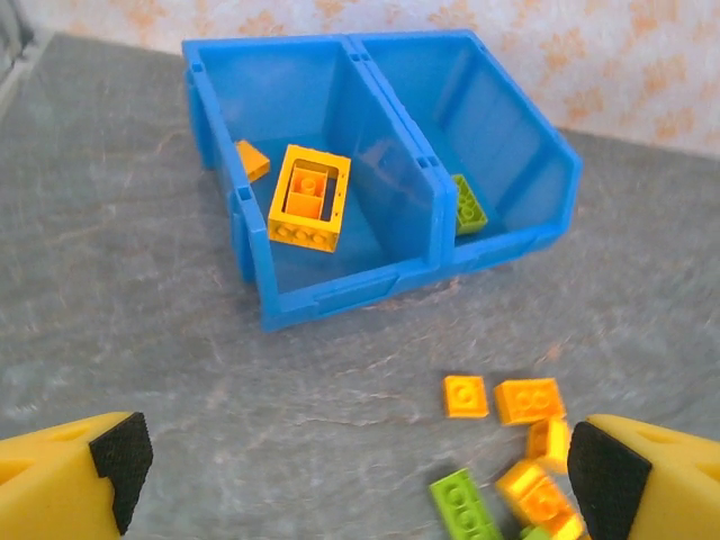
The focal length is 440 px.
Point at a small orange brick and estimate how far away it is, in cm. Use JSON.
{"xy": [466, 402], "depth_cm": 36.2}
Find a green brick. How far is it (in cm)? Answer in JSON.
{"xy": [466, 516], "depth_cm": 31.8}
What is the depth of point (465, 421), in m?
0.36
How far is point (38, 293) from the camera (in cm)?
34.5
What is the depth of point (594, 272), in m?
0.48
